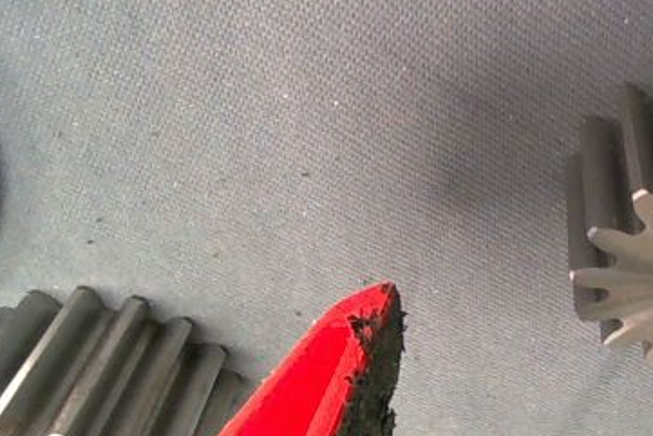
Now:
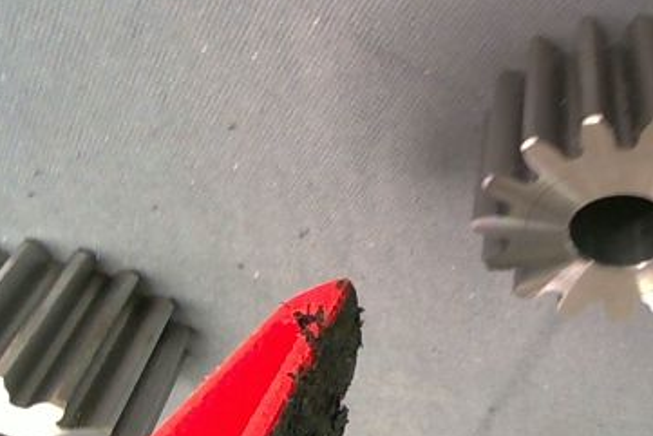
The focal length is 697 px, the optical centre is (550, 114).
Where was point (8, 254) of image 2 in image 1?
[60, 301]
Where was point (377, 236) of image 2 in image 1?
[442, 281]
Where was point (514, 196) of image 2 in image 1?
[618, 247]
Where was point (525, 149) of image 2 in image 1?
[634, 201]
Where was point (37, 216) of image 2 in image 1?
[93, 263]
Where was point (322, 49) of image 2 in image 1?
[407, 95]
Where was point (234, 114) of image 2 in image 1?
[309, 160]
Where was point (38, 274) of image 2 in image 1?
[92, 322]
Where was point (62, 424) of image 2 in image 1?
out of view
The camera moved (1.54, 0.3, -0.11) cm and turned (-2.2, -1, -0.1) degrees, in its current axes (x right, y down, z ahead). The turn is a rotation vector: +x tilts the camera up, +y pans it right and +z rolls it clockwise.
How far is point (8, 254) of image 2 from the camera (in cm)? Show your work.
In image 1: (60, 301)
Lens distortion: too large to triangulate
Depth by eye ≈ 13.7 cm
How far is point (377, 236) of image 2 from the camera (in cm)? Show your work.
In image 1: (442, 281)
Lens distortion: small
With the camera's turn undone = (442, 281) rotated by (2.2, 1, 0.1) degrees = (455, 252)
Parallax in x = 455 - 377 = 78 px
Pixels from centre = 455 - 550 = -95 px
Depth = (focal length × move right - pixels from centre × move ahead) / parallax = (697 × 1.54 - (-95) × (-0.11)) / 78 = (1073.38 - 10.45) / 78 = 1062.93 / 78 = 13.6 cm
